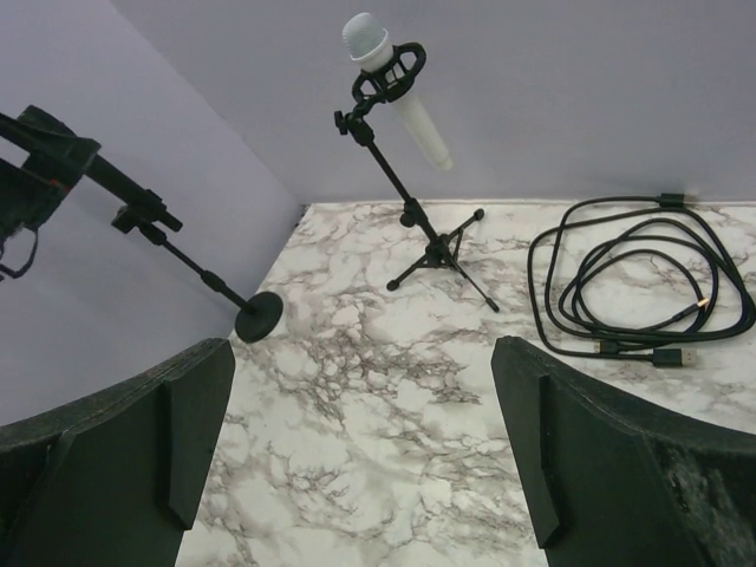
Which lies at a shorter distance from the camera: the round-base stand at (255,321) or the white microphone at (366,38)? white microphone
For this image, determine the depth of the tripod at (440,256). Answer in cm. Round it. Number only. 68
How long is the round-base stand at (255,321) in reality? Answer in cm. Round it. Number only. 11
